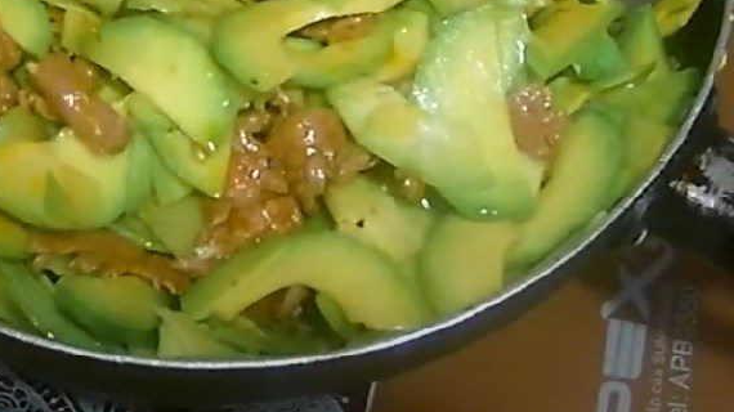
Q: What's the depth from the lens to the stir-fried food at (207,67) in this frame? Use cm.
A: 48.9 cm
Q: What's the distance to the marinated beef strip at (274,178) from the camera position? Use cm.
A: 48.2 cm
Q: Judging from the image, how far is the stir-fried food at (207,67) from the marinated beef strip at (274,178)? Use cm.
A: 3.3 cm
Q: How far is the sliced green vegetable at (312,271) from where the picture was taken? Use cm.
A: 45.8 cm
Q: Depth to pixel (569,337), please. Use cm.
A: 50.6 cm
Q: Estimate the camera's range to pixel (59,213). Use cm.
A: 46.5 cm
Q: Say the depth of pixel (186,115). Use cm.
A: 48.1 cm
